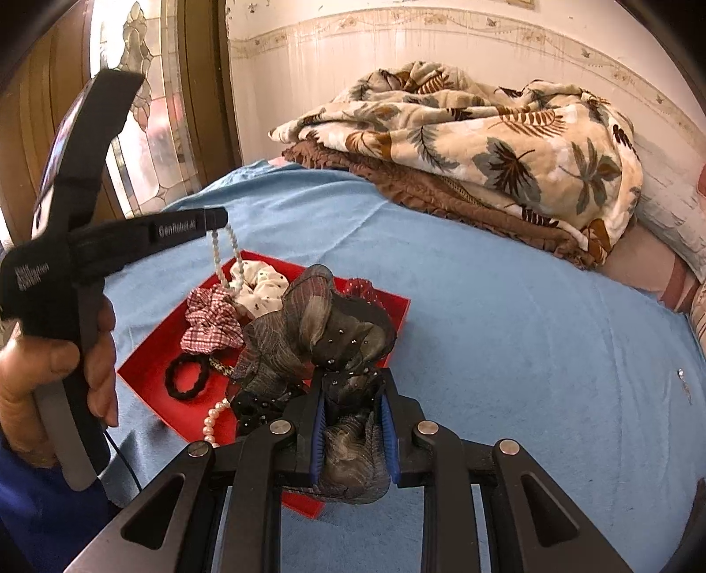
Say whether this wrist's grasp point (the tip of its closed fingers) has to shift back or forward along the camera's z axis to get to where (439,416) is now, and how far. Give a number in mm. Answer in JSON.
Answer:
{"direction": "forward", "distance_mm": 102}

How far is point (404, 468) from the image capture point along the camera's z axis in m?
0.065

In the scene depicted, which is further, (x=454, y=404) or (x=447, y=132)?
(x=447, y=132)

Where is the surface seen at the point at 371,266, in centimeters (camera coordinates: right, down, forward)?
(3.4, -5.6, 39.1)

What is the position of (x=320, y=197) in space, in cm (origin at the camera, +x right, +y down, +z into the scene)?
(-6.0, -23.1, 55.1)

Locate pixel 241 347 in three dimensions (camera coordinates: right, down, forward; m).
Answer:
(-0.114, 0.046, 0.271)

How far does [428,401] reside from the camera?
24.4cm

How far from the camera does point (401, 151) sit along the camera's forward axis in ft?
1.558

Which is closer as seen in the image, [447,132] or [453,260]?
[453,260]

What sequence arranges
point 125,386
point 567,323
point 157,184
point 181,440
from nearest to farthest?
point 181,440 < point 125,386 < point 567,323 < point 157,184

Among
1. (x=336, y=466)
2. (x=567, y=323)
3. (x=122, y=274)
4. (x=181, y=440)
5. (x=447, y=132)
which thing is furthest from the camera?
(x=447, y=132)

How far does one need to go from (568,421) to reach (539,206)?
392mm

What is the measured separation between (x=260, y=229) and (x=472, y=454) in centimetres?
47.2

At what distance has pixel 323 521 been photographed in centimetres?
16.1

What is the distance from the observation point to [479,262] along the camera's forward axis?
0.408 metres

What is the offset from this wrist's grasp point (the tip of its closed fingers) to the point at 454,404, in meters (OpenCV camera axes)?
(0.103, 0.061, 0.110)

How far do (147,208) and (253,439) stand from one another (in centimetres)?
107.9

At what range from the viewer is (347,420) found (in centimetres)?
10.2

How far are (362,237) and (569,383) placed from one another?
1.263ft

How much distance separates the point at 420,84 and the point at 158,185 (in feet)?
3.152

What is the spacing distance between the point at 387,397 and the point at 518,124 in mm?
574

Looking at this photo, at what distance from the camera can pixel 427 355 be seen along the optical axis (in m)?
0.283

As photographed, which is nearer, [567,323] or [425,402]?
[425,402]

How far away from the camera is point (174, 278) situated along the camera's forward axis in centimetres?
36.9

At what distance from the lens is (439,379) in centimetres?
26.1

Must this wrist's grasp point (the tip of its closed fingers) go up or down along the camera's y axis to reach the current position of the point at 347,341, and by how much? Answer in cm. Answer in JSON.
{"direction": "up", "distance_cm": 2.0}

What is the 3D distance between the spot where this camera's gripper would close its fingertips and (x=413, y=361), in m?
0.164
